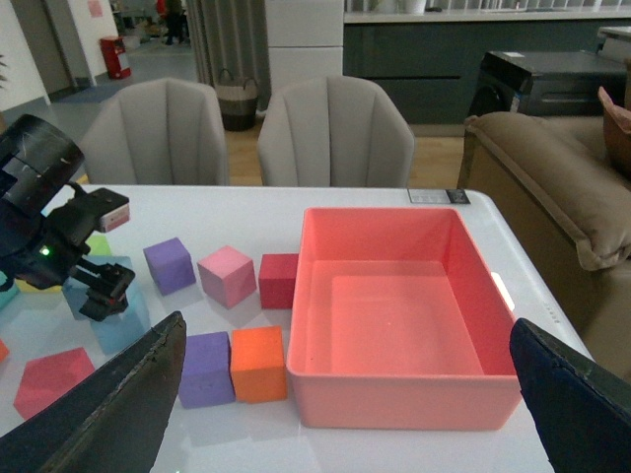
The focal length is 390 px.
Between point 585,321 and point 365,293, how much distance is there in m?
0.694

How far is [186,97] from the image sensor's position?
1103 mm

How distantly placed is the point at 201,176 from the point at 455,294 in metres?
0.824

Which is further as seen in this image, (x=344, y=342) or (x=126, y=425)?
(x=344, y=342)

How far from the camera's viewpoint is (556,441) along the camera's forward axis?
8.3 centimetres

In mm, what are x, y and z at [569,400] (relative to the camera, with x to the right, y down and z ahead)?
(51, 32, 79)

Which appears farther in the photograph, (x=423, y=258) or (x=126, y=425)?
(x=423, y=258)

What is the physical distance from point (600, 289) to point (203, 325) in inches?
35.26

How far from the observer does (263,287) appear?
57.0cm

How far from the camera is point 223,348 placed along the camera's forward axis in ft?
1.466

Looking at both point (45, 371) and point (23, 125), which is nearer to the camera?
point (23, 125)

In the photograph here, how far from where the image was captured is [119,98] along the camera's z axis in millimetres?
1157

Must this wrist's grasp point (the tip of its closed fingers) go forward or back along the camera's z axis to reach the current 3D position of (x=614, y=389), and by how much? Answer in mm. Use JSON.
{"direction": "back", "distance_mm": 28}

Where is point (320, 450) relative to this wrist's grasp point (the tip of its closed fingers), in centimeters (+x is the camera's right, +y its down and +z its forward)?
(-0.2, 20.0, 31.3)

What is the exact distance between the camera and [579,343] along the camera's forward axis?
1.743ft

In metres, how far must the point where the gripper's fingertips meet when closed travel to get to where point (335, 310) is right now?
0.490

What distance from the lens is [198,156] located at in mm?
1143

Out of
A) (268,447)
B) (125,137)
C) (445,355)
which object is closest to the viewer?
(268,447)

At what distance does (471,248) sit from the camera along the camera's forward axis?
0.549 meters

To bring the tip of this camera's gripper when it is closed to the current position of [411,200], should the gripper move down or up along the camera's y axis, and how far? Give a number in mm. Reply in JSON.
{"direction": "up", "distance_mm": 114}

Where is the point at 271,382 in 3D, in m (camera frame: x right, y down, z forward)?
(-0.050, 0.160, 0.441)

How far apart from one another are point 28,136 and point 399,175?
881 millimetres

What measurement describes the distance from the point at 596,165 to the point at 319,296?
1002 millimetres

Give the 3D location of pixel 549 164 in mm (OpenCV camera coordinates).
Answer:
(700, -231, 1166)

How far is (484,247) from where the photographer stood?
2.383 feet

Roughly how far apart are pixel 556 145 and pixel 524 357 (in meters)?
1.390

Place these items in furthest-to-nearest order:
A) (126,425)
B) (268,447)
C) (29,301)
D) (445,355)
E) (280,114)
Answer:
(280,114), (29,301), (445,355), (268,447), (126,425)
